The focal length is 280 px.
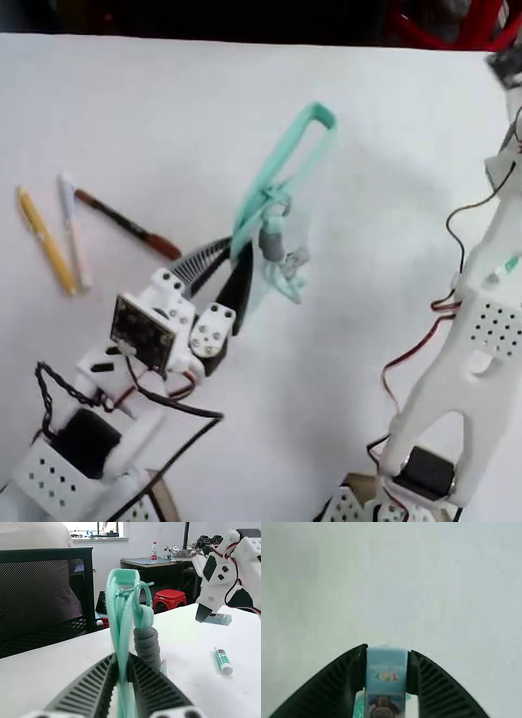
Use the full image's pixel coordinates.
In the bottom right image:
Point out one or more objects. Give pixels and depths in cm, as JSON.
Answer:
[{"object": "small white-and-blue block", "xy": [386, 680], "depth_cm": 12.4}]

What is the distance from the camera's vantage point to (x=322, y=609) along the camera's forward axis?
0.21 meters

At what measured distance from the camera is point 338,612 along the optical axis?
218 millimetres

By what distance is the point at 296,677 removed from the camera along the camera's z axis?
0.22 m

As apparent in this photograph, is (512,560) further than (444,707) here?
Yes

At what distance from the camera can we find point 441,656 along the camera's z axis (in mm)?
247

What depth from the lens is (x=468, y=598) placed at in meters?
0.25

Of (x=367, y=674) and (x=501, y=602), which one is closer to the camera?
(x=367, y=674)

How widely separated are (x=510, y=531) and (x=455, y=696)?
0.20 metres

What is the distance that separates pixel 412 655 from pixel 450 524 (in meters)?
0.14

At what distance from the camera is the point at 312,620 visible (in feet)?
0.70

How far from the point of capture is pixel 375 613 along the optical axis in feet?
0.74

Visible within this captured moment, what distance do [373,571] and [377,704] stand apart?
12.4 centimetres

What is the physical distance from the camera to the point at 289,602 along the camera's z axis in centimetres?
20.8

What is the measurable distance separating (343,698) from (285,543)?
0.14 meters

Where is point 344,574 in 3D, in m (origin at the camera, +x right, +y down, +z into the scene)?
(-0.036, -0.035, 0.215)

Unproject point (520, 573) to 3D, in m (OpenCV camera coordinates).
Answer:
(0.119, -0.043, 0.261)
